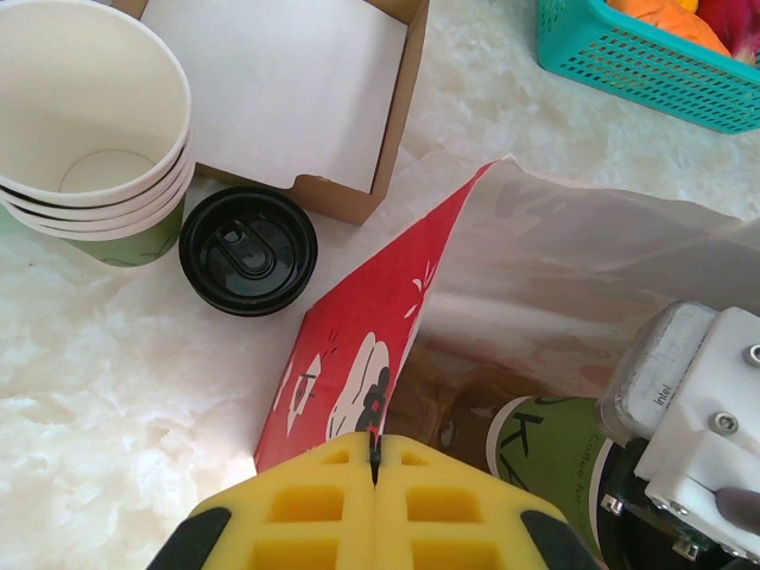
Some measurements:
> With zero at the image's left edge, would a horizontal ruler reading at the cup exceed one at the loose black lid?
yes
> In a mirror-image copy of this picture, where would the loose black lid be relative to the cup: left or right?
right
> With y growing downward, would a filter keeping objects whose y is greater than the y of the loose black lid keep the cup?
yes
